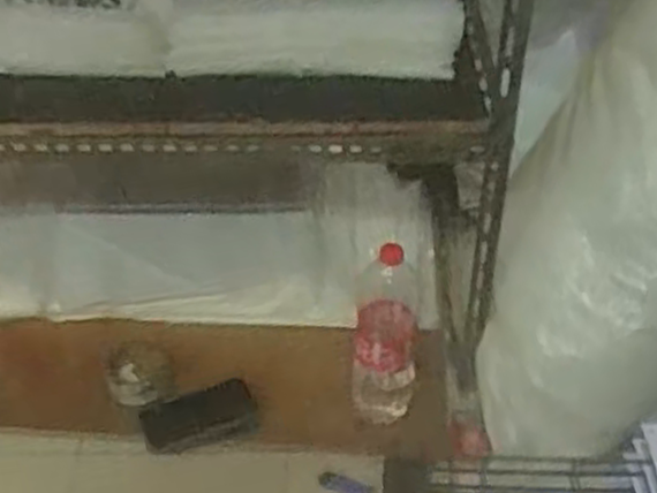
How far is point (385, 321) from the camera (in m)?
1.207
